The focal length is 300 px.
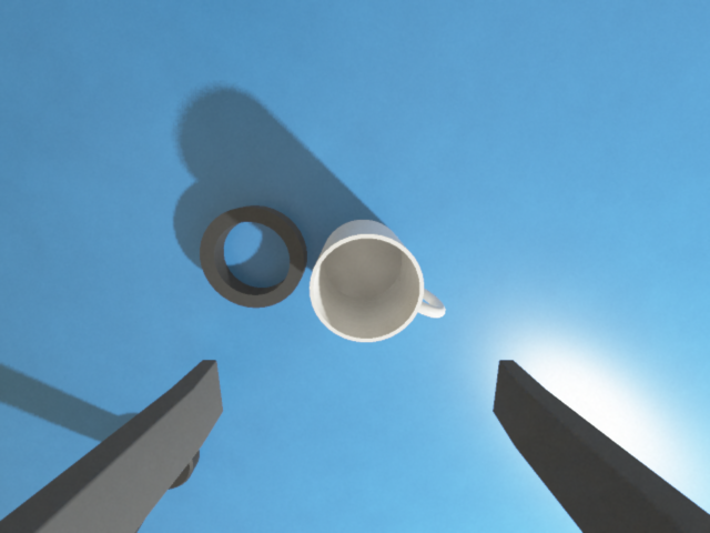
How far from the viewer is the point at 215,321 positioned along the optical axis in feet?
1.144

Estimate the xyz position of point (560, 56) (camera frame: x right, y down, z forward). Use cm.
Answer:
(19.1, -19.5, 28.1)

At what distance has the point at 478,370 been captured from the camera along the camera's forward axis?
1.208 ft

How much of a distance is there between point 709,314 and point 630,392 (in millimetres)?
124

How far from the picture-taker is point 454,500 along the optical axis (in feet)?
1.386

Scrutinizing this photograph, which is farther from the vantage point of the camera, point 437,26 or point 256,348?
point 256,348

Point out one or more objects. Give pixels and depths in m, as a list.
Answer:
- mug (368, 283): 0.334 m

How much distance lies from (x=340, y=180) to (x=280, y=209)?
0.069m

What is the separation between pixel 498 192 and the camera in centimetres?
31.3

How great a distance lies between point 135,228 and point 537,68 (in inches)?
16.88

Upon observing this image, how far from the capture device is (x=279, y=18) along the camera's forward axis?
272mm

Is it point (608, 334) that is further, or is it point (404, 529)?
point (404, 529)

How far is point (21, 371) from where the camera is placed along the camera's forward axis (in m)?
0.364

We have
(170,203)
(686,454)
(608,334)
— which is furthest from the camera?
(686,454)

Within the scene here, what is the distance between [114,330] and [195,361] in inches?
3.81

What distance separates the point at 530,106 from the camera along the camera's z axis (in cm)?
29.2

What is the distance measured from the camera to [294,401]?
0.378 metres

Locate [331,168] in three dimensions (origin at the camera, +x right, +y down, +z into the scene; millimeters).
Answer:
(-24, -99, 306)
